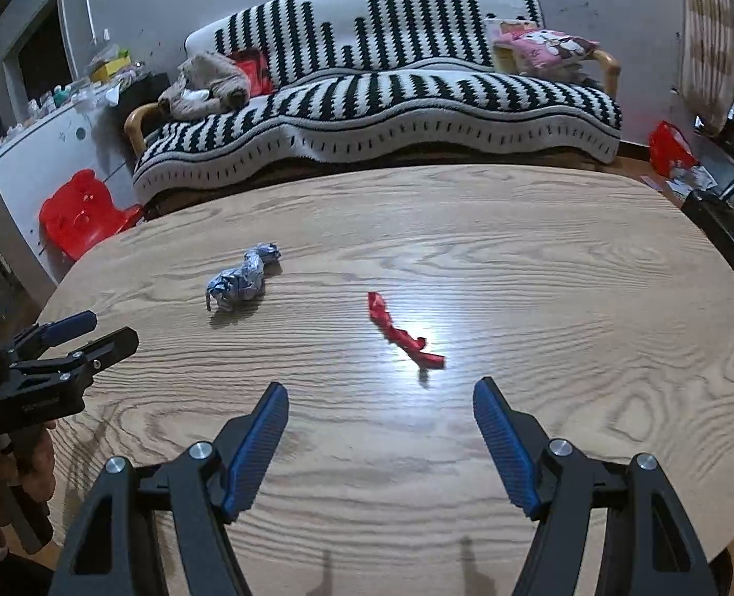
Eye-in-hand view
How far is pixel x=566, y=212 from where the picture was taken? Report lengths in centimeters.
About 32.4 centimeters.
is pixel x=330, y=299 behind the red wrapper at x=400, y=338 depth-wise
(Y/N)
Y
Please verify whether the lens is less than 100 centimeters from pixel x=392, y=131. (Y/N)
Y
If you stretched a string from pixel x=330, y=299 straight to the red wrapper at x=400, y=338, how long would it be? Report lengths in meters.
Roughly 0.080 meters.
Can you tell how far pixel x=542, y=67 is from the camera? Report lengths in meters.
Roughly 0.726 meters from the viewpoint.
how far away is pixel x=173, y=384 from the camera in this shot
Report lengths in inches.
Its depth is about 9.5 inches.
